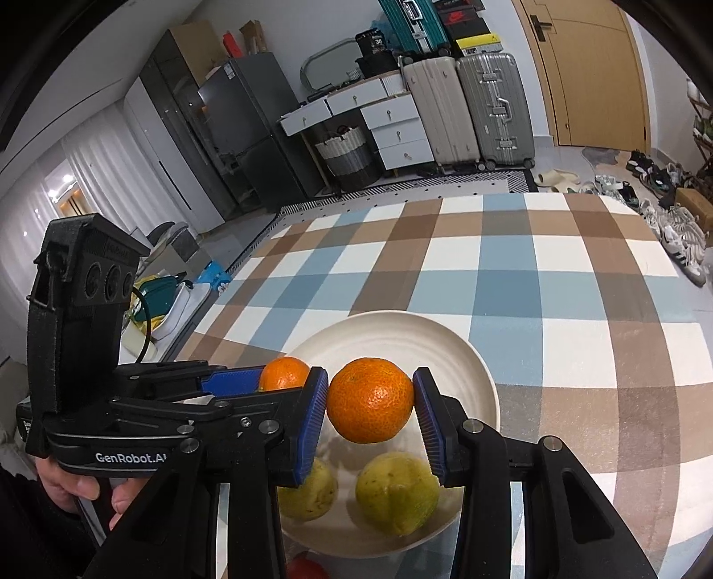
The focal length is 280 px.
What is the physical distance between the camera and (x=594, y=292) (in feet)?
0.637

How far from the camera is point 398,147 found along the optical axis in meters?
1.539

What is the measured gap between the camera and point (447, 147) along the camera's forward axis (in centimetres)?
141.6

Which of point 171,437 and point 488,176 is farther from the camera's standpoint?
point 488,176

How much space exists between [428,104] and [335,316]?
155.2 centimetres

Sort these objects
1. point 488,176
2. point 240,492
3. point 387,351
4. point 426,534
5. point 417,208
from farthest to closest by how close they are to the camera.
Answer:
point 488,176 → point 417,208 → point 387,351 → point 426,534 → point 240,492

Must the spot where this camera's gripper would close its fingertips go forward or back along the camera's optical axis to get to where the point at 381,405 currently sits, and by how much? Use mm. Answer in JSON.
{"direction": "back", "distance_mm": 24}

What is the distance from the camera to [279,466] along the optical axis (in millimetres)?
63

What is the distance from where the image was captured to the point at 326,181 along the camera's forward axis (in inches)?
79.48

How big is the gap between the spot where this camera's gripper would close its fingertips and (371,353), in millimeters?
111

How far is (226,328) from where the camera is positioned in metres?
0.375

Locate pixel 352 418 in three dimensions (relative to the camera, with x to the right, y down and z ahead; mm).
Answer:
(-7, 44, 103)

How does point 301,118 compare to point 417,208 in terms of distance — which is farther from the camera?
point 301,118

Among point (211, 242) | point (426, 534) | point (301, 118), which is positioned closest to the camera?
point (426, 534)

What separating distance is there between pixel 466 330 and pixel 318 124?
2272mm

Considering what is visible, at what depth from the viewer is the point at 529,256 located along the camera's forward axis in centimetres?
25.7

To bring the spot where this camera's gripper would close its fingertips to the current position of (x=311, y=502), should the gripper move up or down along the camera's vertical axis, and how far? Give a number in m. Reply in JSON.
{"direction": "down", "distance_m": 0.081}

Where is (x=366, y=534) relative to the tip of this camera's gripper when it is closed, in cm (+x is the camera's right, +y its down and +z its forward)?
(-0.3, 10.8, 0.2)

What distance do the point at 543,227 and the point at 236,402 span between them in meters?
0.354

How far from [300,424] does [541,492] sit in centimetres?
7.5

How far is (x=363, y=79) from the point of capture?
127.1 cm

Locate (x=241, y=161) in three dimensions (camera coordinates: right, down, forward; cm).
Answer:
(-111.1, -127.7, 194.2)

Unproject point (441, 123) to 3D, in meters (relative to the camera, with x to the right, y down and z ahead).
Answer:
(0.425, -1.091, 1.299)

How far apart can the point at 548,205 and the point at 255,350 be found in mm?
435

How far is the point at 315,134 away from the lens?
1.855 meters

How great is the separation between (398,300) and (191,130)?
9.694 feet

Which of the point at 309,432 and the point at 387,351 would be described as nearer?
the point at 309,432
